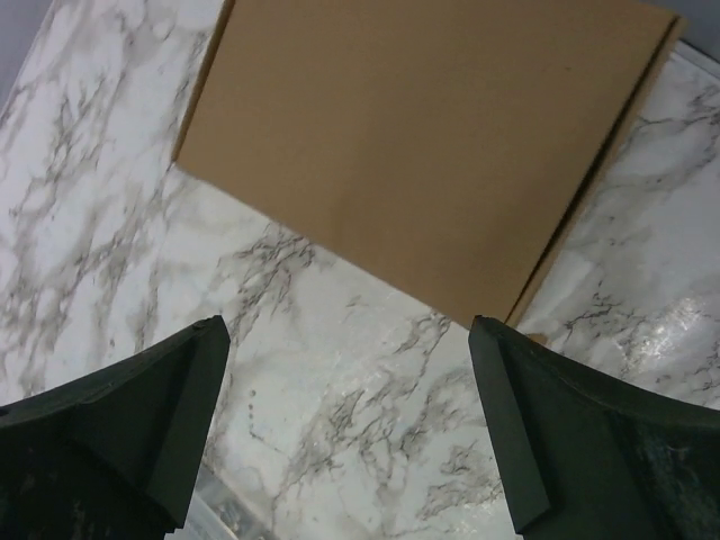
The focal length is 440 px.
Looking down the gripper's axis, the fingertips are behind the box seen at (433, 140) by 13 centimeters.
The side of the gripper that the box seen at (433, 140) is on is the right.
